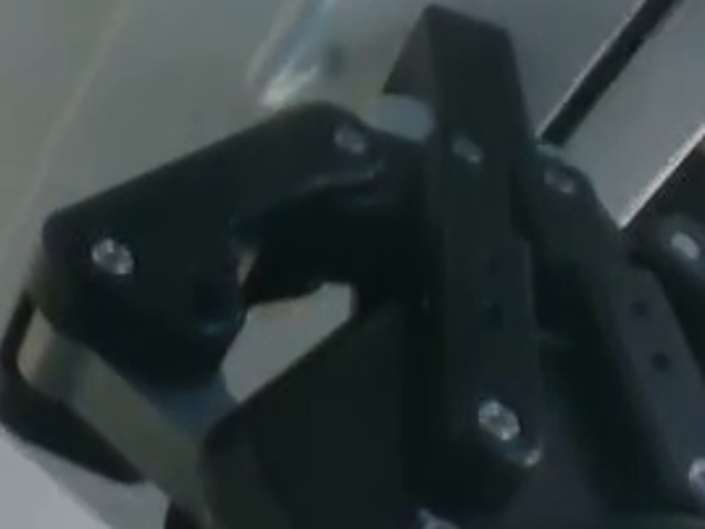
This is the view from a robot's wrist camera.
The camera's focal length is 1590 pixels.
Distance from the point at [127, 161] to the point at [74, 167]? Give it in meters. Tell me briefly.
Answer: Approximately 0.014 metres.
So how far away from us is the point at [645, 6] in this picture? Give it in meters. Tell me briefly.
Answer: That's 0.261 metres.
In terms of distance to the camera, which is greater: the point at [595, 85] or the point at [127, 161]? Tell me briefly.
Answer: The farther one is the point at [127, 161].
